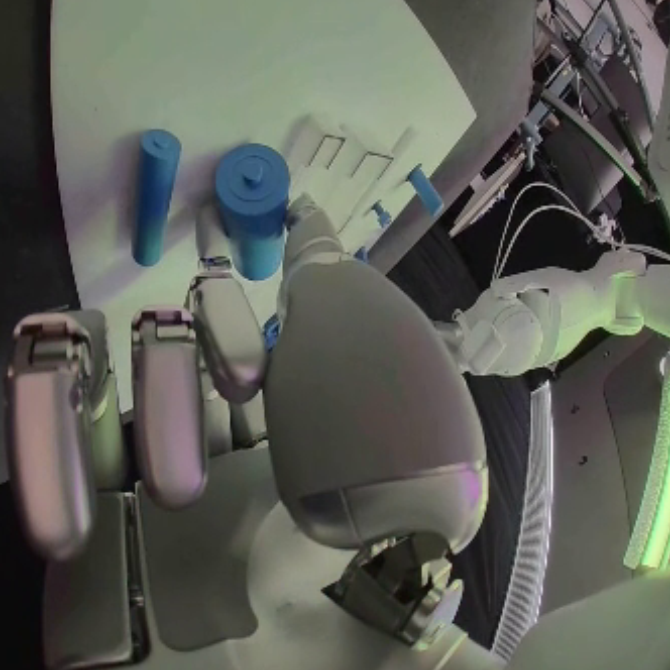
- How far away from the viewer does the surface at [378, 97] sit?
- approximately 13.4 centimeters
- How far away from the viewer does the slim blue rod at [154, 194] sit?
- approximately 7.1 centimeters
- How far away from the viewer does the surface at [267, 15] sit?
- approximately 6.1 centimeters
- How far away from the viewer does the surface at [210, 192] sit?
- approximately 10.7 centimeters
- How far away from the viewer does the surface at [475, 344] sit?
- approximately 36.7 centimeters
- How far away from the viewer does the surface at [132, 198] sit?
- approximately 7.8 centimeters
